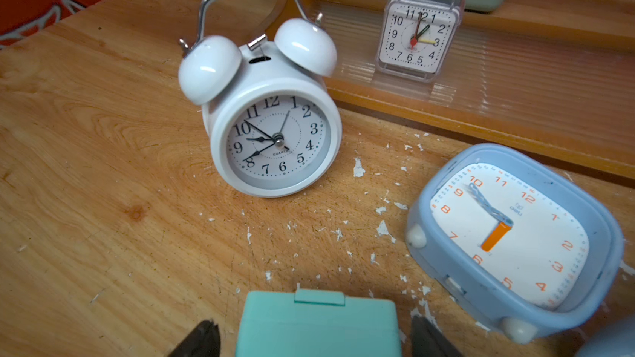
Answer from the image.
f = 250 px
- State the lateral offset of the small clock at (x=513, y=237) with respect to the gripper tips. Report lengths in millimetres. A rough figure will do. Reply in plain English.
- The lateral move that lines the hand up with the small clock at (x=513, y=237) is 115 millimeters to the right.
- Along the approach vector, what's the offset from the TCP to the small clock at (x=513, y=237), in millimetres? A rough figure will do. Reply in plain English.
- In the pointing direction, the distance still to close between the jaws and the small clock at (x=513, y=237) is 58 millimeters.
